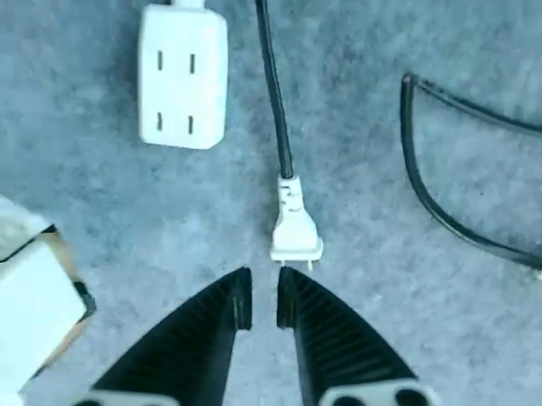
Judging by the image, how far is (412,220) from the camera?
0.177m

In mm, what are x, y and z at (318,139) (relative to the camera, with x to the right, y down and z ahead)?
(16, -28, 163)

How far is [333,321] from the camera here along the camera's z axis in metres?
0.102

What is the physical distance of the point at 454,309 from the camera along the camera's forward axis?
0.198 metres

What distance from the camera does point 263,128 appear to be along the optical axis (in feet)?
0.537

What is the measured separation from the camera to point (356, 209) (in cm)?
17.6

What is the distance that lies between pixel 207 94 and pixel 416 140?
8.7cm

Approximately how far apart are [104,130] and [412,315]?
0.175 m

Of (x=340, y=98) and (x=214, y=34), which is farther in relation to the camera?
(x=340, y=98)

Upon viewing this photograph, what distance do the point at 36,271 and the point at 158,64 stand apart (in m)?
0.111

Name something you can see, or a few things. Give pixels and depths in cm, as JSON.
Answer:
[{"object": "two-prong plug", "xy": [295, 233], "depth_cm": 17.5}]

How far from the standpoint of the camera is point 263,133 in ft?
0.540

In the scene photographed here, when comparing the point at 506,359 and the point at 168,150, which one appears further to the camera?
the point at 506,359

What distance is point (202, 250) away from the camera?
7.58 inches

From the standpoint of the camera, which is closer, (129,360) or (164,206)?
(129,360)

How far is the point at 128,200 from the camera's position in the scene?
0.598 ft

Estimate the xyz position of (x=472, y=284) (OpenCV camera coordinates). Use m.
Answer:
(0.095, 0.040, 0.190)

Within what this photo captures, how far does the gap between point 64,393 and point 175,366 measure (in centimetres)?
21.4
